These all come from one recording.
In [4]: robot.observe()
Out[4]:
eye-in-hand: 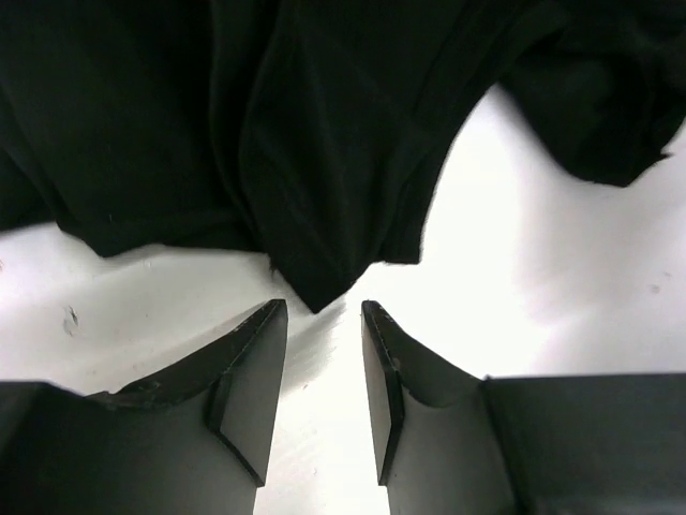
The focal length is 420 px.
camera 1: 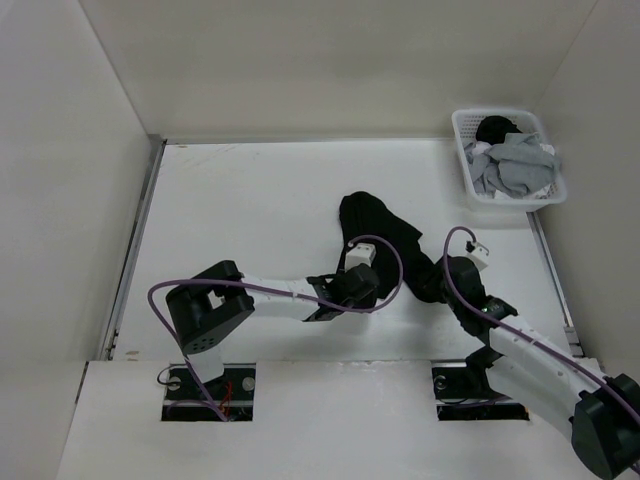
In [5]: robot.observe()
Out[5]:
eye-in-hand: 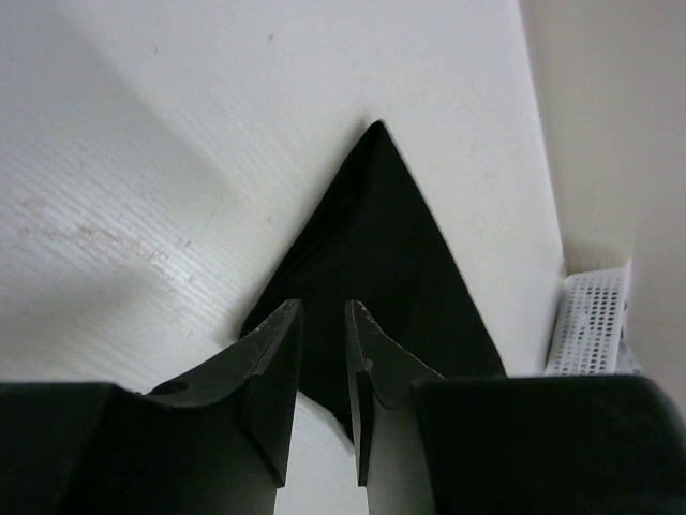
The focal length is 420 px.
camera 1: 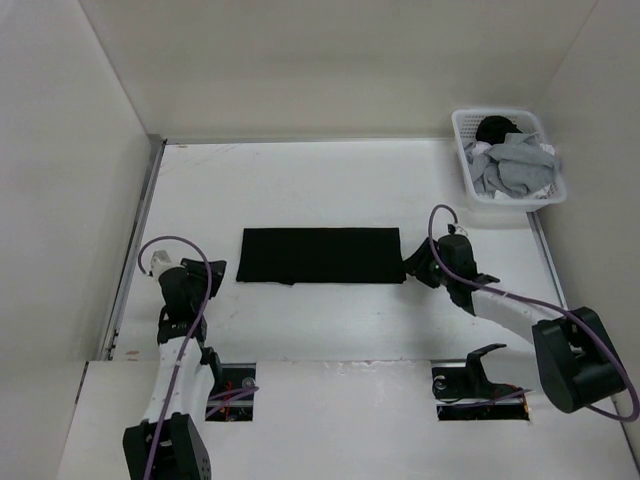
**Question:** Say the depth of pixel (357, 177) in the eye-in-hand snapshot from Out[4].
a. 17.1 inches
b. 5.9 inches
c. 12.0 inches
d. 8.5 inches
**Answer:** b

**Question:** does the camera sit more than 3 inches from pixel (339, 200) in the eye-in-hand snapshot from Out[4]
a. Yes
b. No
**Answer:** a

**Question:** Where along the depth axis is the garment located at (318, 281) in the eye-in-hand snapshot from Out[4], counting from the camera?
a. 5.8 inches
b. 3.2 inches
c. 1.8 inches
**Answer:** a

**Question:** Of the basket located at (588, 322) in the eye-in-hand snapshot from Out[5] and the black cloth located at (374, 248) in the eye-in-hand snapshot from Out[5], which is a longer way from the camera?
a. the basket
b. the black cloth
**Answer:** a

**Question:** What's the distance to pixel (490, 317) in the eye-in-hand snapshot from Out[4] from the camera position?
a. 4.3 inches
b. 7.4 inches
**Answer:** b

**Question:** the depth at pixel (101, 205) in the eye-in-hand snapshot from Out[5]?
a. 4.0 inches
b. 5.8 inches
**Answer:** b

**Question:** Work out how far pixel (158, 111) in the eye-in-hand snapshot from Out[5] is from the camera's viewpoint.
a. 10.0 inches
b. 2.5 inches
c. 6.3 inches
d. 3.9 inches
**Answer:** c

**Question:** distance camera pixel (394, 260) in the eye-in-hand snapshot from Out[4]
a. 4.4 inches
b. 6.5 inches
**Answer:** b

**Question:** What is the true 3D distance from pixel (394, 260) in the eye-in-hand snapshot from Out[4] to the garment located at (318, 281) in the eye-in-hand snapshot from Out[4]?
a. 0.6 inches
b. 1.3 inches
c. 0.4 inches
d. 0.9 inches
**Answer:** b

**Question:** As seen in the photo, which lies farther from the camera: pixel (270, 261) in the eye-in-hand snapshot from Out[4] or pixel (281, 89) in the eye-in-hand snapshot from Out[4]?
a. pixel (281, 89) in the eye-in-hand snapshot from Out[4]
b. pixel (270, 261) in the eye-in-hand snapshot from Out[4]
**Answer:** b

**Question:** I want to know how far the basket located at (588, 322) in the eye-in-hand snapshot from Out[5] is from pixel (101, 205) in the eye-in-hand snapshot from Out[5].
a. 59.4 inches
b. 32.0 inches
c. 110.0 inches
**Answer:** b

